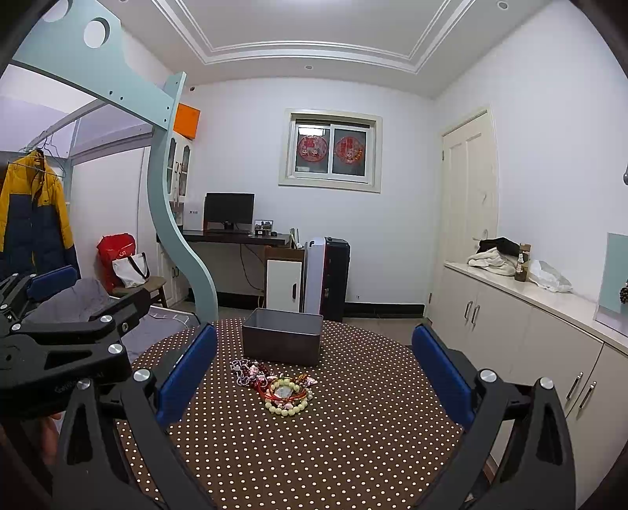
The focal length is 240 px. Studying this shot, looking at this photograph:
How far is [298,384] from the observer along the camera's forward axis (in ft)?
1.122

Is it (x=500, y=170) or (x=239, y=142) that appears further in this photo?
(x=239, y=142)

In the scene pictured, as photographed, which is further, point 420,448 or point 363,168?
point 363,168

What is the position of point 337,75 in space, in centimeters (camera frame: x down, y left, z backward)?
(-192.1, -25.4, -203.8)

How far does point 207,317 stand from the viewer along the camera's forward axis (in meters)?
0.945

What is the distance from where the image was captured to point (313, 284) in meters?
1.902

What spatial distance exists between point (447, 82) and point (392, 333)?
2.622m

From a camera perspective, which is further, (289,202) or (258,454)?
(289,202)

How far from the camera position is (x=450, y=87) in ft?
5.829

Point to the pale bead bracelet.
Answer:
(285, 406)

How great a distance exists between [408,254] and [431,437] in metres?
2.352

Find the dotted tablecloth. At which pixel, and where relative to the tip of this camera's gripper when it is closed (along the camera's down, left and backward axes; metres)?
[334,451], offset (0.194, -0.023, -0.089)

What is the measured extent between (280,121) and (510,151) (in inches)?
83.21

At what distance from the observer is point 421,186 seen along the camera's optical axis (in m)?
2.307

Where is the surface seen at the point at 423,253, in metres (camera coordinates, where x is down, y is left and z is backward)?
(-0.037, -1.162, -2.401)

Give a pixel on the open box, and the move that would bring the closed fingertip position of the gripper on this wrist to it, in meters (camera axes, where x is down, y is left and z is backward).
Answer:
(282, 340), offset (0.110, 0.056, -0.274)

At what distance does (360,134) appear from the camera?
231.7 cm

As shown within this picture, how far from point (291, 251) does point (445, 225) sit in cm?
156.0

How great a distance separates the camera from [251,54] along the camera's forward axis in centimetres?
168.1

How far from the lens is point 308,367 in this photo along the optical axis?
40.8 cm
